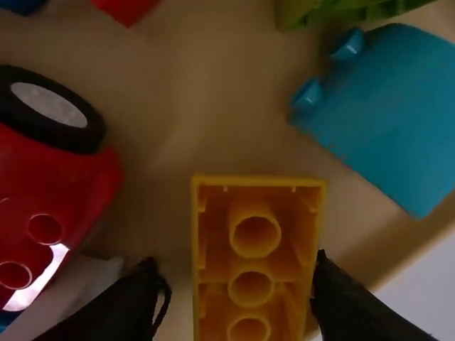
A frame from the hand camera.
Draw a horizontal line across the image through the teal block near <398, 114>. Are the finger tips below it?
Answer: Yes
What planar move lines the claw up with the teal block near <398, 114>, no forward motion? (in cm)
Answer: Right 3.4cm; up 5.8cm
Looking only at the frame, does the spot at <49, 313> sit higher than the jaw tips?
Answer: No
